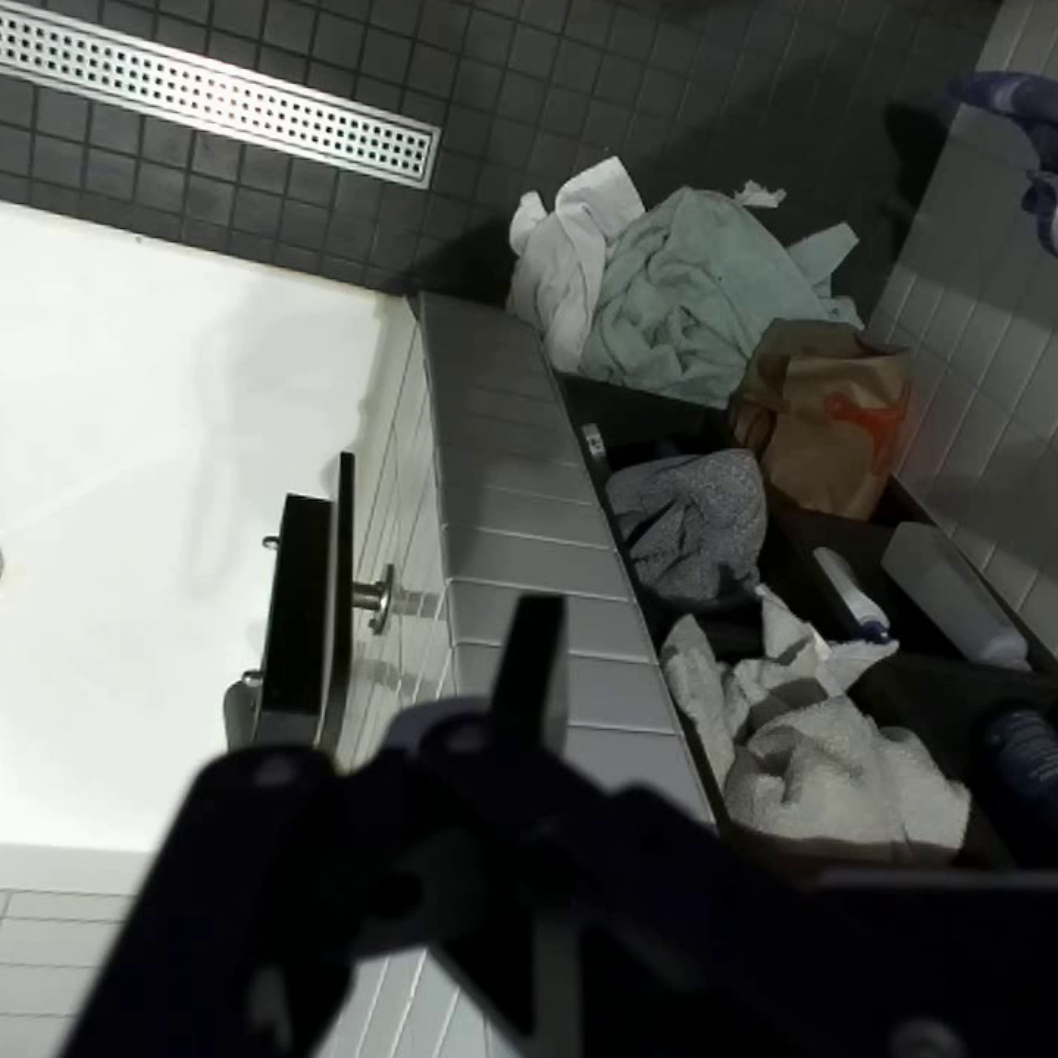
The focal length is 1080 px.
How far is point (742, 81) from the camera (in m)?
1.305
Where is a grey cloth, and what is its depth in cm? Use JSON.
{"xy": [691, 497], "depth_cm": 104.3}
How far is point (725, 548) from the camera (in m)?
1.006
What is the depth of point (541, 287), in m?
1.329
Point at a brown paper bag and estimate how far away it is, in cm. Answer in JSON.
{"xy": [820, 398], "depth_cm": 121.6}
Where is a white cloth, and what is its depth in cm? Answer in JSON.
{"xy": [560, 240], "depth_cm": 131.6}
